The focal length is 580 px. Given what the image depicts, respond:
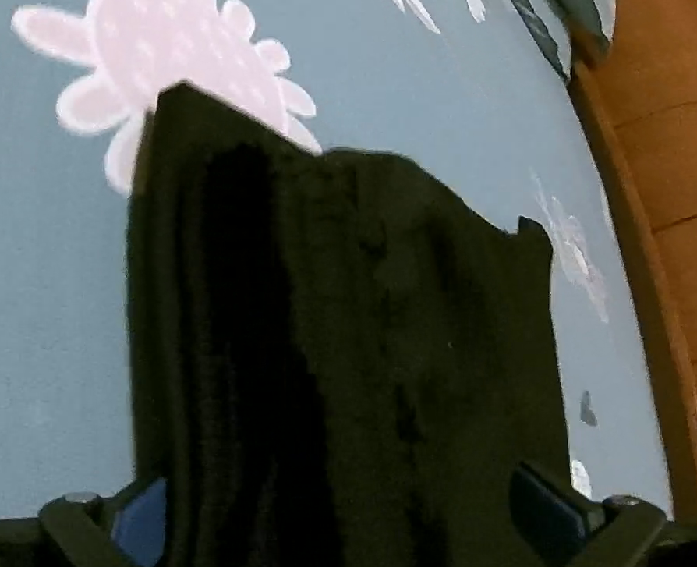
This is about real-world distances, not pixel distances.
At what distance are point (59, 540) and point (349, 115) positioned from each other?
0.25 m

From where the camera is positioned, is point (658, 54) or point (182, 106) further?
point (658, 54)

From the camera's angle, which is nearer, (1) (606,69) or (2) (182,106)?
(2) (182,106)

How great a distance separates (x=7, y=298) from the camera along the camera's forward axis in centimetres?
11.9

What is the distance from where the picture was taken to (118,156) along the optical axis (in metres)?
0.16

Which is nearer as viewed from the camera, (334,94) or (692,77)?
(334,94)

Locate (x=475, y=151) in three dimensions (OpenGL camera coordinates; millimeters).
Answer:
(99, 104, -441)

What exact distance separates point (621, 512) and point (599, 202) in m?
0.95

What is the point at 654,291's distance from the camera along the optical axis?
88.3 cm

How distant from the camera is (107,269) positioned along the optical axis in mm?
146

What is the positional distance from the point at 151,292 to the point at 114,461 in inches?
1.78

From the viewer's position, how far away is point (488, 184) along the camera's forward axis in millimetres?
437

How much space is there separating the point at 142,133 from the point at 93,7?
52mm

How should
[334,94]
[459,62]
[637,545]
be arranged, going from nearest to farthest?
[637,545], [334,94], [459,62]

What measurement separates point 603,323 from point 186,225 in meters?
0.60

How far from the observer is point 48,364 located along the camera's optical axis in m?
0.12

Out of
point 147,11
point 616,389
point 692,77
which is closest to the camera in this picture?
point 147,11

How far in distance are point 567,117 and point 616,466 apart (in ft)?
2.29

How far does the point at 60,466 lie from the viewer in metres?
0.12

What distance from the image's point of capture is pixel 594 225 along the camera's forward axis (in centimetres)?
81.6

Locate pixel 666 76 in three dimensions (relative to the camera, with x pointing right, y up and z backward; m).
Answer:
(0.672, 0.455, -1.051)

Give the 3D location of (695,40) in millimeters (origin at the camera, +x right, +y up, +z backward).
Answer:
(775, 568, -1063)

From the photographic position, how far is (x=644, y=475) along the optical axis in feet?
2.02
